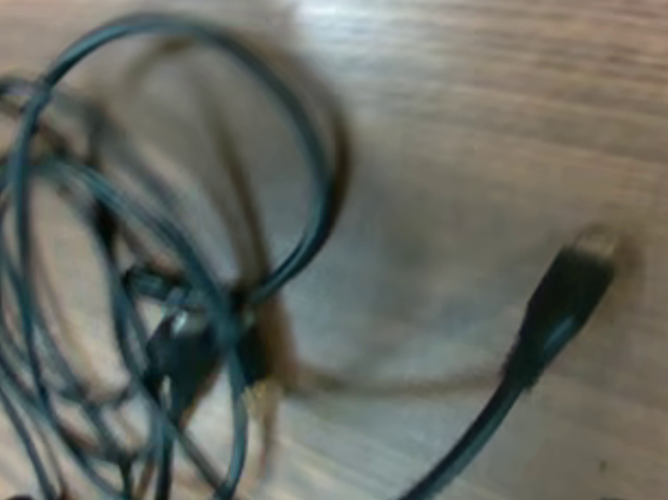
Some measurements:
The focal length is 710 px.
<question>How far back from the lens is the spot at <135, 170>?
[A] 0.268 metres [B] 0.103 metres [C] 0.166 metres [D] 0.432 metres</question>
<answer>A</answer>
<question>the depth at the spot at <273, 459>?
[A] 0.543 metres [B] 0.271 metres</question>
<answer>B</answer>
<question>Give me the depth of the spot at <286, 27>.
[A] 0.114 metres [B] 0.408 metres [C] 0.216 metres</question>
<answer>C</answer>
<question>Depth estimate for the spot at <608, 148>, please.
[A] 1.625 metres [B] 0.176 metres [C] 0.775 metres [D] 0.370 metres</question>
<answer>B</answer>
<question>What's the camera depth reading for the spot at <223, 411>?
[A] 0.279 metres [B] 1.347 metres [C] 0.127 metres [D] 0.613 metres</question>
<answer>A</answer>
